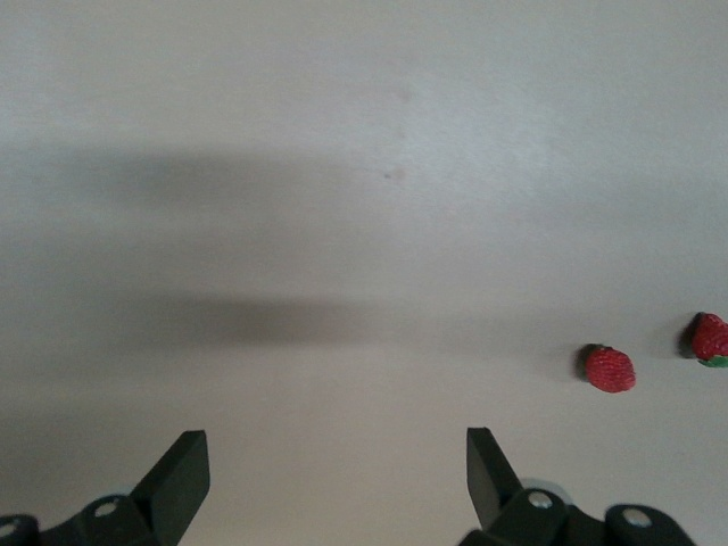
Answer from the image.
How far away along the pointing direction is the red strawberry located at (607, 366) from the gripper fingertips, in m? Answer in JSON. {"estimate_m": 0.134}
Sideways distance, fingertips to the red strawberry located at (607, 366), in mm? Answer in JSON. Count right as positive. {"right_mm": 178}
